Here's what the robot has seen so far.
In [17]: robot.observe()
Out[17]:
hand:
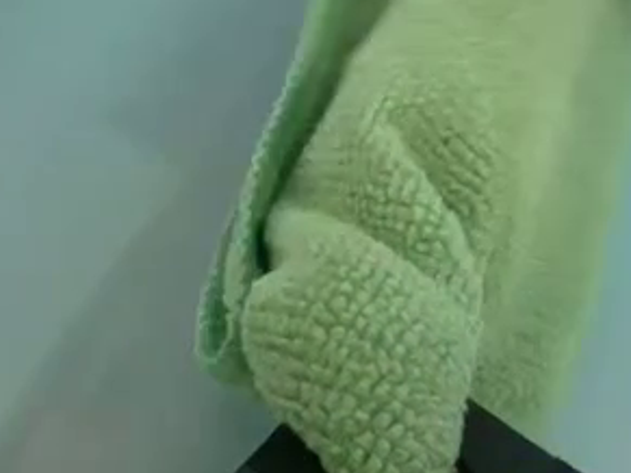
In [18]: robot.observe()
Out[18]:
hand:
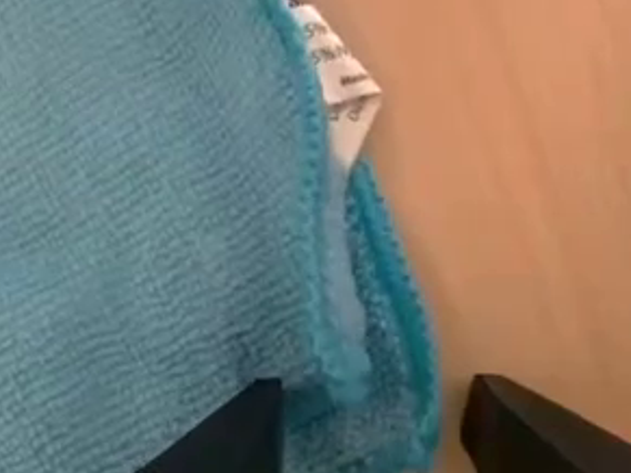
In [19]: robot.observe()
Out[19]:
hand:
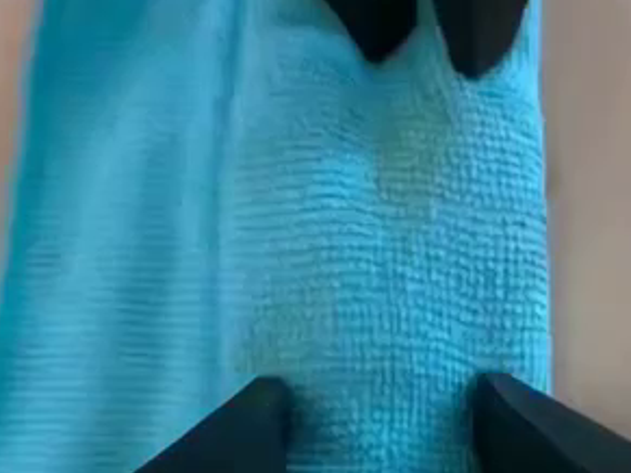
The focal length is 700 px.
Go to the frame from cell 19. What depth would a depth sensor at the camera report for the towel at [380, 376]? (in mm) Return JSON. {"value_mm": 102}
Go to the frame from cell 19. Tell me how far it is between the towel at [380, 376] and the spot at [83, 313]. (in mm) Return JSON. {"value_mm": 65}
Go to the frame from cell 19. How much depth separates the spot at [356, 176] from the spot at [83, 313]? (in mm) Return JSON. {"value_mm": 26}
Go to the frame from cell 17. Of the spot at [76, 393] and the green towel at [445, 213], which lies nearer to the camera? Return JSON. {"value": "green towel at [445, 213]"}
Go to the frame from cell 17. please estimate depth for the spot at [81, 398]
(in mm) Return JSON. {"value_mm": 137}
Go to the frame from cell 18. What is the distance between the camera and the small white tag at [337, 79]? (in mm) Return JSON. {"value_mm": 111}
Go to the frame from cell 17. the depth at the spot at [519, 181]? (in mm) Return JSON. {"value_mm": 112}
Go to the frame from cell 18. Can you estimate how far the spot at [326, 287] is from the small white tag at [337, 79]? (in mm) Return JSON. {"value_mm": 32}
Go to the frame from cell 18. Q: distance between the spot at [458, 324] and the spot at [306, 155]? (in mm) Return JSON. {"value_mm": 35}
